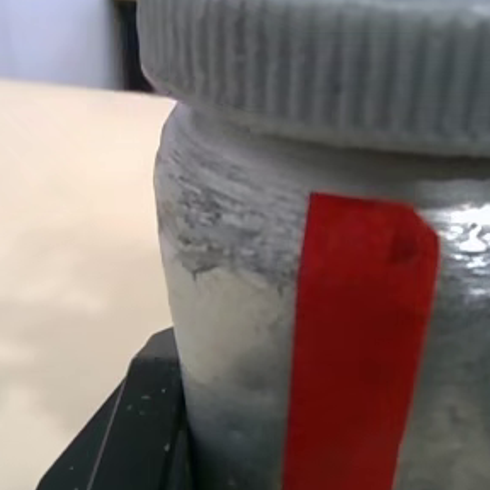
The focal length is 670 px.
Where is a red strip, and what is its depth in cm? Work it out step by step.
Position in the image: (347, 450)
Edges: (284, 445), (397, 459)
Size in the image = √((397 - 284)² + (459 - 445)²) = 114 px
True size ≈ 1.0 cm
Distance = focal length × true size / size in the image = 670 × 1.0 / 114 = 5.9 cm
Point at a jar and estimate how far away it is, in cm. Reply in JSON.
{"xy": [392, 450], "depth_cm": 5.8}
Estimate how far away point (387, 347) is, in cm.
5.5
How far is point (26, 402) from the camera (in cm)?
32.9
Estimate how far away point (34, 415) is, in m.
0.320
